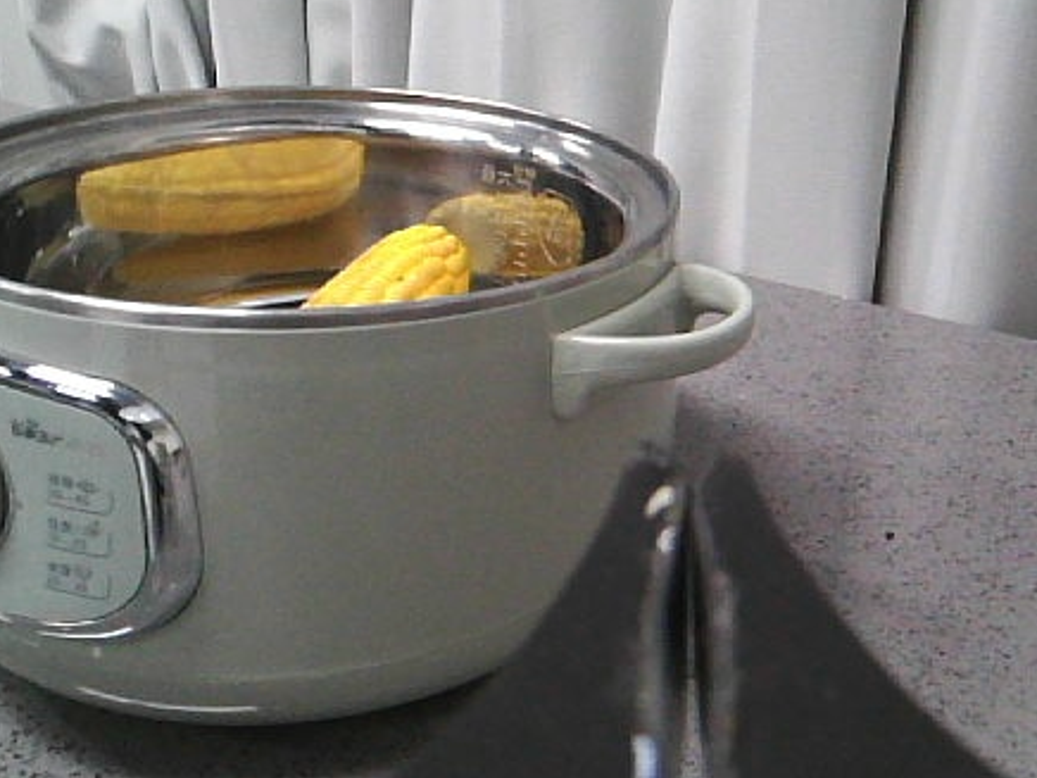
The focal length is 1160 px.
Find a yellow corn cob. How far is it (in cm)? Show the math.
Pixel: (243, 186)
Opposite edges: (81, 209), (363, 169)
Apparent span = sqrt((363 - 81)^2 + (209 - 169)^2) = 285 px
True span: about 11.0 cm
Distance from the camera = focal length * true span / apparent span = 1160 * 11.0 / 285 = 44.8 cm
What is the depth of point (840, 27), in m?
0.64
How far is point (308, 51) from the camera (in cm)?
83.5
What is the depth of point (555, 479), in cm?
32.7
